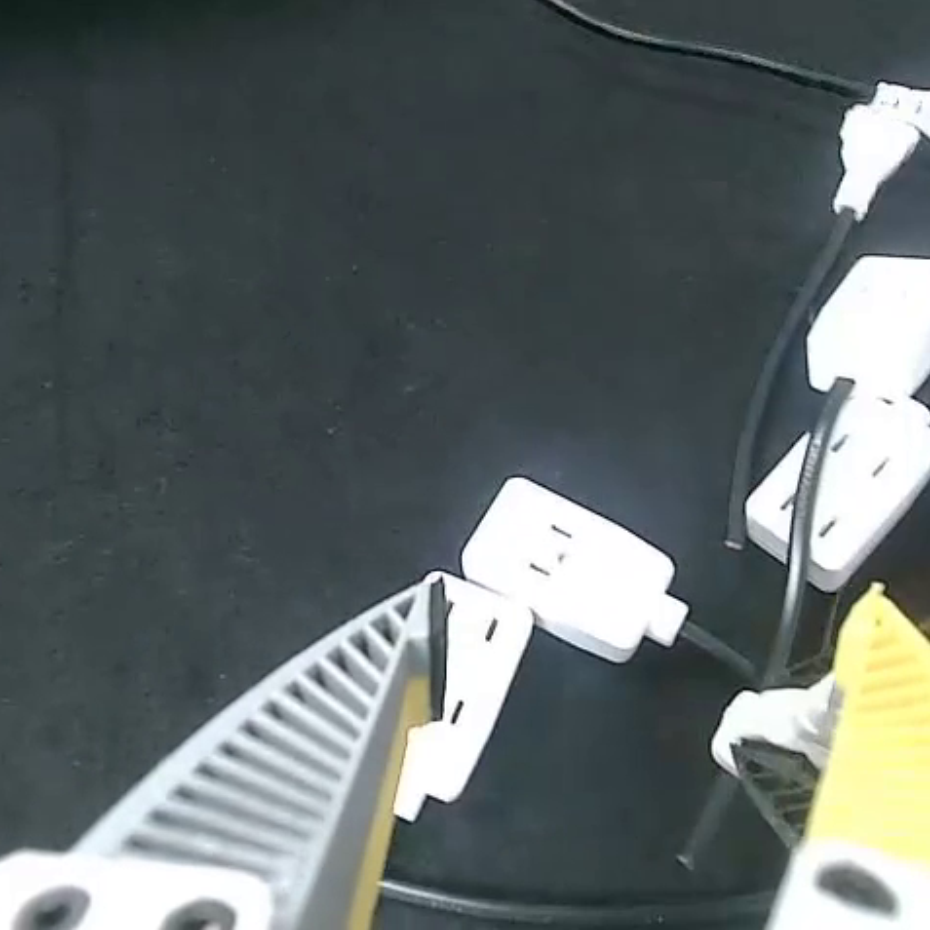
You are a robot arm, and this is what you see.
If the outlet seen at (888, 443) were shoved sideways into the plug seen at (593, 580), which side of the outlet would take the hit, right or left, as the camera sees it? left
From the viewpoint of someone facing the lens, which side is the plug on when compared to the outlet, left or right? right
